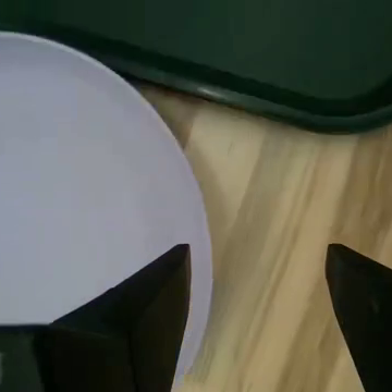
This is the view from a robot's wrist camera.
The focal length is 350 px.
What is the remaining forward travel for the fingers to reach the plate located at (22,207)?
9.7 cm
left or right to line up w/ the plate located at (22,207)?
Left
